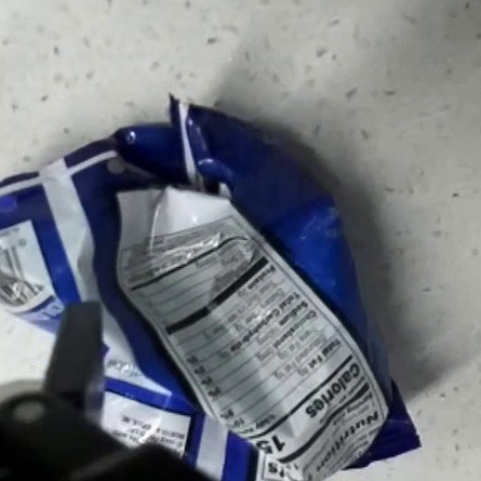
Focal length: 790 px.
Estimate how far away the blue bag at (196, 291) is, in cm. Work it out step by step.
Actual span ~ 14.2 cm
Opposite edges: (45, 167), (394, 454)
Apparent span = sqrt((394 - 45)**2 + (454 - 167)**2) = 452 px
Distance = focal length * actual span / apparent span = 790 * 14.2 / 452 = 24.8 cm
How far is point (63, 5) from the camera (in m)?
0.230
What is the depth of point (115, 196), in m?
0.215
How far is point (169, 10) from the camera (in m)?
0.229
